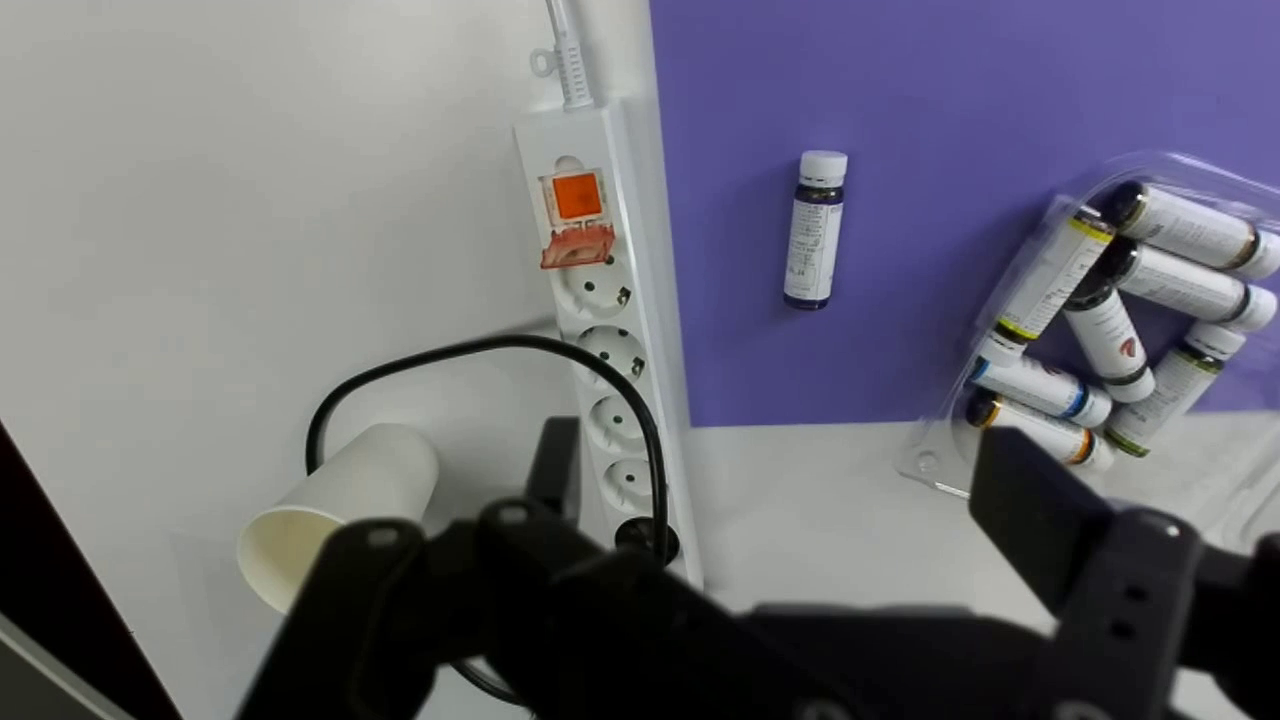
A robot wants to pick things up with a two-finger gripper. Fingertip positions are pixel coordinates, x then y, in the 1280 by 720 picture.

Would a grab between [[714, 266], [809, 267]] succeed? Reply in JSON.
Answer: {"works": false, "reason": "finger_hits_object"}

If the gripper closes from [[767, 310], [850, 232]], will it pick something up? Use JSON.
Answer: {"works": false, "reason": "slips"}

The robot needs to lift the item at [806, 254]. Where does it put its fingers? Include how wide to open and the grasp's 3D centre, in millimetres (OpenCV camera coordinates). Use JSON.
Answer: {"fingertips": [[769, 227], [855, 230]], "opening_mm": 44, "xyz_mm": [87, -70, 381]}

